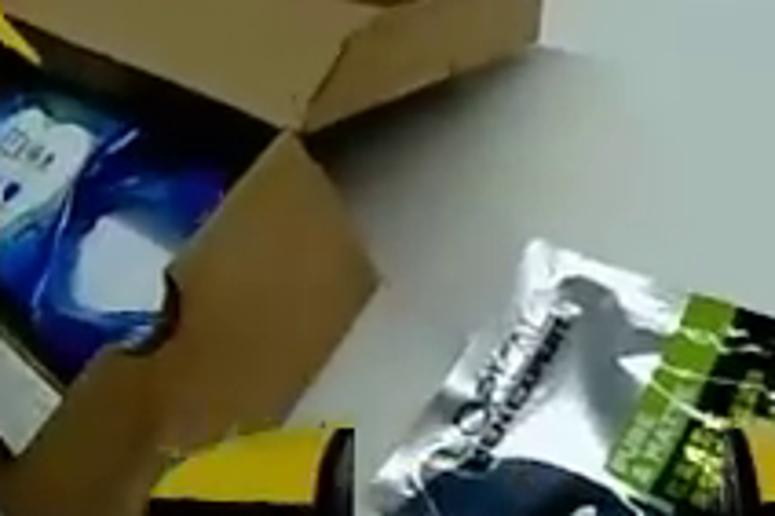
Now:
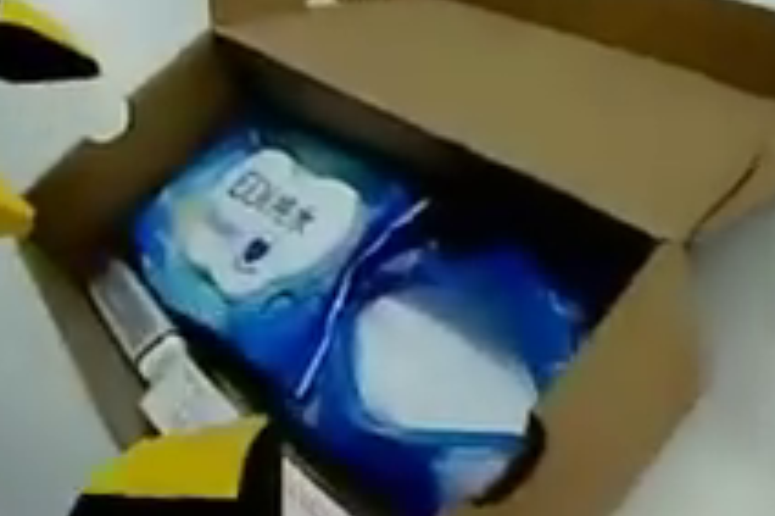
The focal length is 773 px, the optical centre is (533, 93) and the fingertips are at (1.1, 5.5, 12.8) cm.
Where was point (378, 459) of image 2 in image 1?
[77, 339]
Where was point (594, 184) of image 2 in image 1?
[244, 94]
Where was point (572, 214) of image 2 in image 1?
[231, 121]
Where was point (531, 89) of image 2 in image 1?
[224, 27]
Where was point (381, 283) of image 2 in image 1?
[102, 206]
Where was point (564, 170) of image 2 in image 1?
[226, 85]
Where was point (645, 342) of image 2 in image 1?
[286, 227]
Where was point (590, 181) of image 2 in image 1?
[242, 91]
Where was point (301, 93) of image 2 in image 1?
[54, 54]
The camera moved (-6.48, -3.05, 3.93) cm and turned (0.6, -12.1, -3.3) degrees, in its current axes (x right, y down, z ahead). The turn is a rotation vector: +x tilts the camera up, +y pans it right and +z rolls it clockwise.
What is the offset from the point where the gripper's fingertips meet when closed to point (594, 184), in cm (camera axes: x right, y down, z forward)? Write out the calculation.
Same point in image 1: (244, 94)
Lens distortion: too large to triangulate
Depth ≈ 24.2 cm
Right of the camera = (x − centre x) × depth / focal length = (594 − 533) × 24.2 / 773 = 1.9 cm
Down from the camera = (y − centre y) × depth / focal length = (184 − 93) × 24.2 / 773 = 2.8 cm
From the fingertips = (right, down, depth) − fingertips = (1.9, 2.8, 24.2) − (1.1, 5.5, 12.8) = (0.8, -2.7, 11.4) cm
Between the fingers? no
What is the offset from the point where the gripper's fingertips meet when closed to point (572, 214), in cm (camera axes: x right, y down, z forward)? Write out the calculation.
Same point in image 1: (231, 121)
Lens distortion: too large to triangulate
Depth ≈ 23.9 cm
Right of the camera = (x − centre x) × depth / focal length = (572 − 533) × 23.9 / 773 = 1.2 cm
Down from the camera = (y − centre y) × depth / focal length = (214 − 93) × 23.9 / 773 = 3.7 cm
From the fingertips = (right, down, depth) − fingertips = (1.2, 3.7, 23.9) − (1.1, 5.5, 12.8) = (0.1, -1.8, 11.1) cm
Between the fingers? no
